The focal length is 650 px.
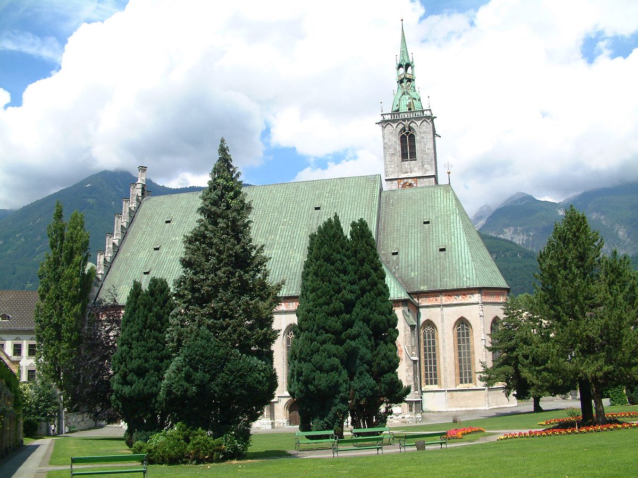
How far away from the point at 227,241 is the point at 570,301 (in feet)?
46.2

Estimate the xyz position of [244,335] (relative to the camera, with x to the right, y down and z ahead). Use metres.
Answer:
(-2.87, 3.72, 25.11)

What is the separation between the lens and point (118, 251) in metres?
57.5

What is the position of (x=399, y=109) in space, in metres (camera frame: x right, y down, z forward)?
(8.77, -14.16, 71.25)

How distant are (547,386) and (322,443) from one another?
9573mm

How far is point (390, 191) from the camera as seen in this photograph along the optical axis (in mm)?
56438

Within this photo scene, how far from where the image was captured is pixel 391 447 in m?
26.5

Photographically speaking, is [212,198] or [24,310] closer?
[212,198]

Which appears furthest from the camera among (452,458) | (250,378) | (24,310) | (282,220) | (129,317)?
(24,310)

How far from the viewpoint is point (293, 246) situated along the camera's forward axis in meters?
52.0

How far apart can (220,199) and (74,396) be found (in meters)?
20.5

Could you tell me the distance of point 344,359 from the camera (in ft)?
95.2

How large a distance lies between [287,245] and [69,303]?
55.3 feet

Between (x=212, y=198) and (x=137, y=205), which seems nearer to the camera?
(x=212, y=198)

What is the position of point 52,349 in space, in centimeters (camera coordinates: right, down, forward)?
(-1942, 805, 4775)

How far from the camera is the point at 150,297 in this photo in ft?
96.0

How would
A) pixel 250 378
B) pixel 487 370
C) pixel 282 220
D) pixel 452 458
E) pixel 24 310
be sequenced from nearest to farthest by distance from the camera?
pixel 452 458
pixel 250 378
pixel 487 370
pixel 282 220
pixel 24 310

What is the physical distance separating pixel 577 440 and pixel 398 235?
103 ft

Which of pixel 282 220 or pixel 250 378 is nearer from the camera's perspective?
pixel 250 378

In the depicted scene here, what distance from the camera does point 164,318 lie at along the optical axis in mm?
29203

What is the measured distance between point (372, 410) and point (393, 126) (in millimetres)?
44562

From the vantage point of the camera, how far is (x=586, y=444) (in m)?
20.5

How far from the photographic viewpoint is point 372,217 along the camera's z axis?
52.4m
